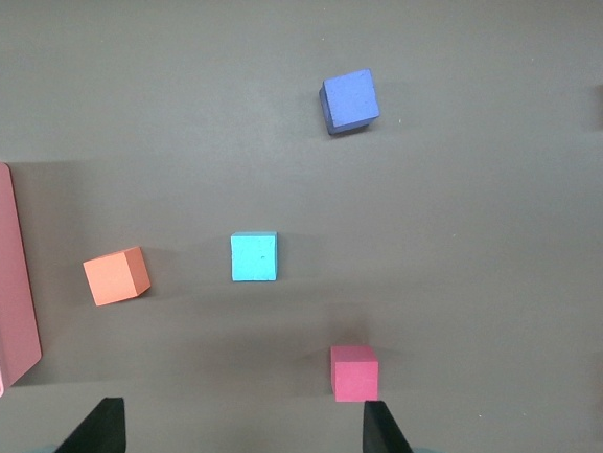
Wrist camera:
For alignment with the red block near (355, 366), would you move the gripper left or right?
Pretty sure it's right.
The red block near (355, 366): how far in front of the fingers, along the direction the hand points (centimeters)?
Close to 37.9cm.
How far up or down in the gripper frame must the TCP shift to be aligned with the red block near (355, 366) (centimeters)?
Shift 12.3cm down.
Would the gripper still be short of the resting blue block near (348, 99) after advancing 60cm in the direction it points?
no
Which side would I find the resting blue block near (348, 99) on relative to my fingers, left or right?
right
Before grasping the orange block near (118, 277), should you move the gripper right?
no
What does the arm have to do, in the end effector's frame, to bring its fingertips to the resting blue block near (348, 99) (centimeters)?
You'd move 10.5cm right, 22.5cm up and 35.9cm forward.
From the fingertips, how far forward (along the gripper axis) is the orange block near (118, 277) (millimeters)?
Approx. 375mm.
